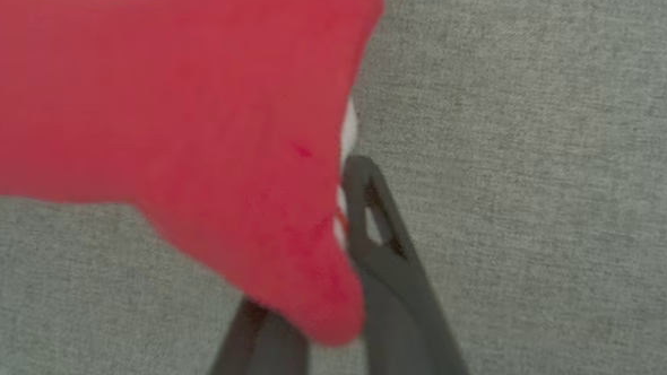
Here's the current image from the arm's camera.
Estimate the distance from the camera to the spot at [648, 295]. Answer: 16.1 centimeters
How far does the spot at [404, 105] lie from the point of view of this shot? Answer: 16.6 centimeters
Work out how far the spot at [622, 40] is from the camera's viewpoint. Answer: 15.9 centimeters
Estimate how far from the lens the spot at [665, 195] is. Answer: 15.9 centimeters
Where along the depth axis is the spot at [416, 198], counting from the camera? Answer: 16.7 centimeters
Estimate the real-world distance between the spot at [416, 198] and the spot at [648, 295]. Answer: 6.9 centimeters
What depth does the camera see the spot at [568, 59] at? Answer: 16.0 centimeters
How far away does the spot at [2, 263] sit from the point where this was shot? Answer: 18.6 centimeters
